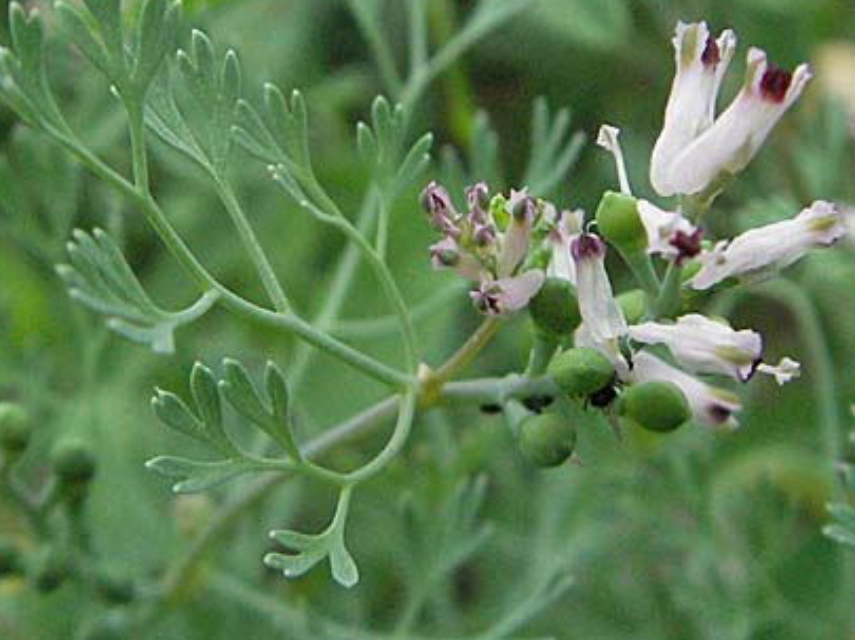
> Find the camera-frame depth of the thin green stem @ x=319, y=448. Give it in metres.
About 0.10 metres
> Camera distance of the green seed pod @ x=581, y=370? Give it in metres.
About 0.09 metres
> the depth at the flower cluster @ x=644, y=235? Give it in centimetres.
About 9 centimetres
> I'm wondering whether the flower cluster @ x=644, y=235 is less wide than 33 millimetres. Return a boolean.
True
